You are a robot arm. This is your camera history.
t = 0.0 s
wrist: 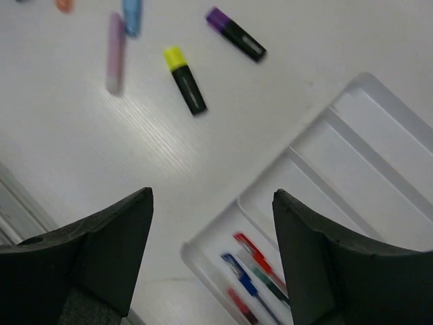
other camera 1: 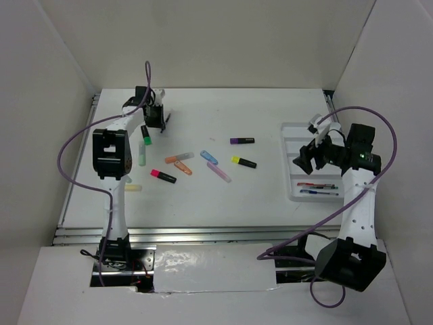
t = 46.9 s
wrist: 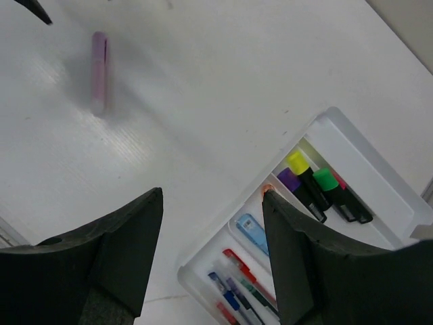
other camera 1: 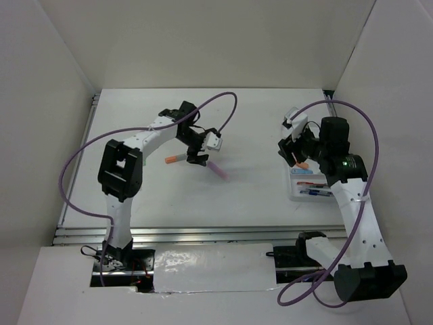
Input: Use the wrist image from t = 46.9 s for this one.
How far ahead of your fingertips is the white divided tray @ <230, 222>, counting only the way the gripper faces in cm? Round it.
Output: 10
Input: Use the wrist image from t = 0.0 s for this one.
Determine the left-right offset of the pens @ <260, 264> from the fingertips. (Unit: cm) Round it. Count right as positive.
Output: +6
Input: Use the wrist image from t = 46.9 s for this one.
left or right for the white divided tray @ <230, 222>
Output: right
